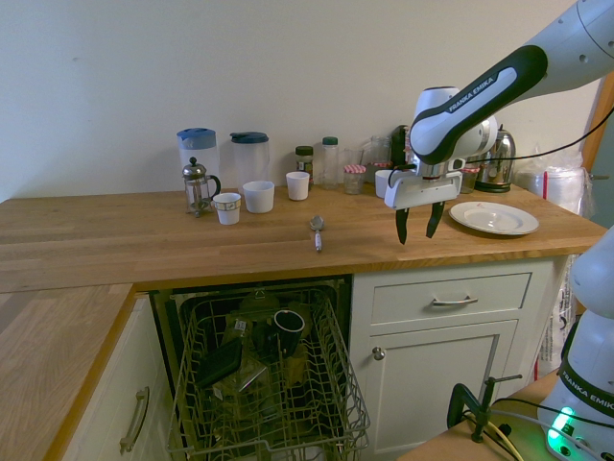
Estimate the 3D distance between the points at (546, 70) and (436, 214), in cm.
42.1
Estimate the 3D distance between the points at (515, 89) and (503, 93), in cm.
1.7
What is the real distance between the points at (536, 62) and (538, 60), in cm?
0.4
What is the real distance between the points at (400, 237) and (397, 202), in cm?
11.1
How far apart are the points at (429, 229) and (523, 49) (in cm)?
47.2
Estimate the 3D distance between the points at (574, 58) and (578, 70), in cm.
1.9
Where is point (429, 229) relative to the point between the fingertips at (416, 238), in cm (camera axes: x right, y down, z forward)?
3.4, -2.3, 1.2
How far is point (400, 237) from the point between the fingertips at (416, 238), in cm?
5.0
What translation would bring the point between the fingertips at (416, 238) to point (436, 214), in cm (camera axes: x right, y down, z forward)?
4.3, -5.8, -1.8
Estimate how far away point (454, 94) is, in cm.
75.8
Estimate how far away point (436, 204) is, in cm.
91.1
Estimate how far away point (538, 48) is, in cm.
54.7
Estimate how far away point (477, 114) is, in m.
0.615
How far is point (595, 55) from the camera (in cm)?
51.5
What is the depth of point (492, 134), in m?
0.724
